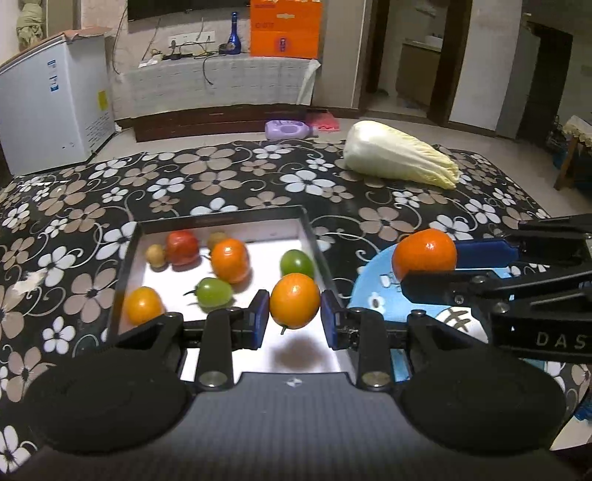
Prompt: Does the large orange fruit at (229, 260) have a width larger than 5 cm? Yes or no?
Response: no

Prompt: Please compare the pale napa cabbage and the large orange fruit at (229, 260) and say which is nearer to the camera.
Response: the large orange fruit

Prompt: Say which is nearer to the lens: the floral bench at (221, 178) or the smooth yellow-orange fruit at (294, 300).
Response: the smooth yellow-orange fruit

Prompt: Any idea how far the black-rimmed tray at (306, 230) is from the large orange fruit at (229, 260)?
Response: 8.0 cm

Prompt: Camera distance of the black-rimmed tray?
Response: 26.6 cm

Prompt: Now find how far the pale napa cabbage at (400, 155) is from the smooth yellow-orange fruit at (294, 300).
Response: 31.9 cm

